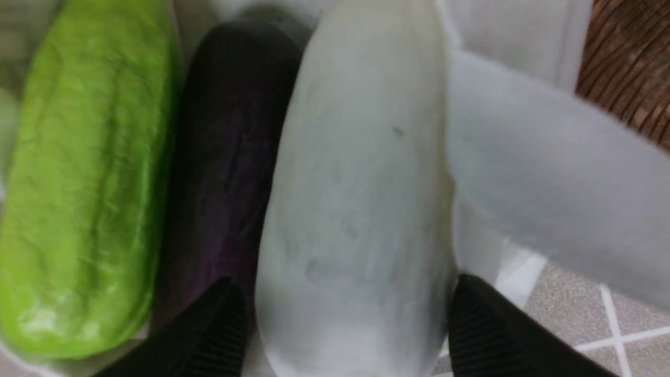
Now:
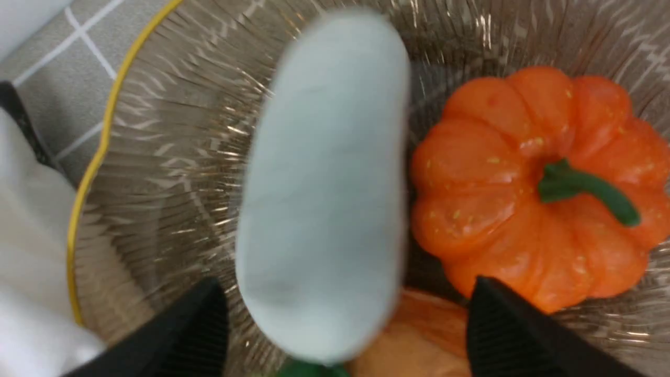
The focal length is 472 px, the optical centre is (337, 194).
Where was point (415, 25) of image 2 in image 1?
out of view
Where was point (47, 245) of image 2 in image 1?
out of view
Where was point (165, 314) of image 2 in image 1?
on the gripper
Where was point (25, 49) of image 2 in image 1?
out of view
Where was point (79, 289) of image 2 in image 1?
out of view
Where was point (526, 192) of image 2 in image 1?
out of view
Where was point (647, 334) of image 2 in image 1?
out of view
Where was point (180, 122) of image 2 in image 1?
out of view
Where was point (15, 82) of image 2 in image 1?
out of view
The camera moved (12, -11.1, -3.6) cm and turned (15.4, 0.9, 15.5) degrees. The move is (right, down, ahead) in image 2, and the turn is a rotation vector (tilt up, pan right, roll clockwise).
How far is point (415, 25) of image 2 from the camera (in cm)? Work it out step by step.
Match in image 1: out of view, so can't triangulate
Depth by eye ≈ 20.9 cm
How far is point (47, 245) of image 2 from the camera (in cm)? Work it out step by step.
Match in image 1: out of view, so can't triangulate
Depth by eye ≈ 22.7 cm
